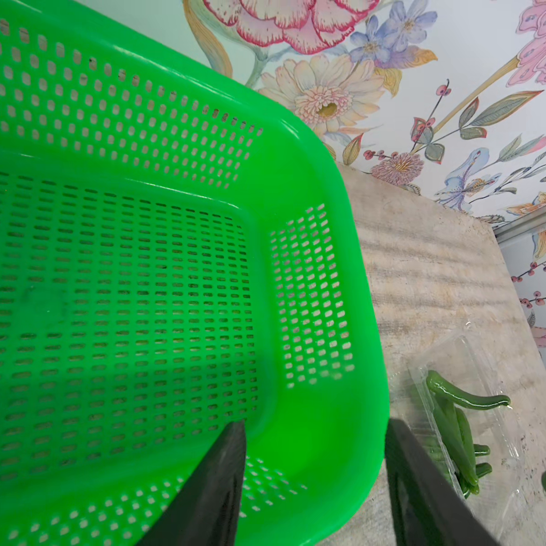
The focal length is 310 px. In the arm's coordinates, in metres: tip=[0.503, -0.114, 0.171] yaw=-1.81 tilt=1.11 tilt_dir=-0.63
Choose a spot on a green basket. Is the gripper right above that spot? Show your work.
Green basket: at (129, 294)
Where the gripper would land: (177, 446)
Error right in the picture ≈ -0.052 m
Error up in the picture ≈ 0.088 m
Picture right, in the arm's axes = (cos(yaw), sin(yaw)) = (cos(-1.81), sin(-1.81)) = (-0.237, -0.972)
Picture up, in the arm's axes = (-sin(yaw), cos(yaw)) = (0.972, -0.237)
Move = error right * picture right + error up * picture up = -0.052 * (-0.237, -0.972) + 0.088 * (0.972, -0.237) = (0.098, 0.030) m
Target = tip + move = (0.503, -0.114) + (0.098, 0.030) = (0.601, -0.084) m
Distance to move = sqrt(0.098^2 + 0.030^2) = 0.102 m
Lined up (within 0.02 m)? 0.102 >= 0.02, so no
